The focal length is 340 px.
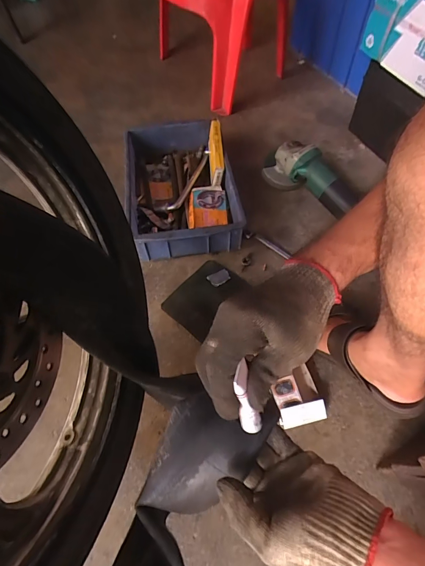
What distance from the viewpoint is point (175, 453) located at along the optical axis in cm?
33.4

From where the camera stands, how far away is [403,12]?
2.284ft

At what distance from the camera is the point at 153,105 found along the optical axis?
1.12 meters

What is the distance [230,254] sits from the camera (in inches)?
29.20

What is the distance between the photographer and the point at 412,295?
0.23 meters

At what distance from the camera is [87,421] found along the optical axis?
420mm

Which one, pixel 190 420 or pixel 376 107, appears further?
pixel 376 107

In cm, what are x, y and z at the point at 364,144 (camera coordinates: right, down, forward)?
(43.2, -39.2, 96.1)

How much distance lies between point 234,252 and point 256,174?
24.7 cm

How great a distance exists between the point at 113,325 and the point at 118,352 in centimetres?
3.7

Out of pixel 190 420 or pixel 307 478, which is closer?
pixel 307 478

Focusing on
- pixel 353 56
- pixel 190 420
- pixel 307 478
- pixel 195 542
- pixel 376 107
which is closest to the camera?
pixel 307 478

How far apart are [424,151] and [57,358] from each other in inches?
13.45

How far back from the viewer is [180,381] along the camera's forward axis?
0.45 metres

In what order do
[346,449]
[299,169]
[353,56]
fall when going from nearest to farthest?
1. [346,449]
2. [299,169]
3. [353,56]

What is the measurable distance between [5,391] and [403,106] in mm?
1014

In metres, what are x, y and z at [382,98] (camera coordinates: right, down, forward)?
(0.431, -0.469, 0.861)

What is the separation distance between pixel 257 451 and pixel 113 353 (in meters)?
0.18

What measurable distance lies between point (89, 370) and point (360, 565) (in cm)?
34.6

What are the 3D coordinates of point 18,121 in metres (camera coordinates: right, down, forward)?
(-0.196, -0.164, 0.342)

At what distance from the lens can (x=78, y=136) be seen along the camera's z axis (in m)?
0.40

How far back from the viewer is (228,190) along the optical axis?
0.81 meters

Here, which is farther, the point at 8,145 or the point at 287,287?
the point at 8,145
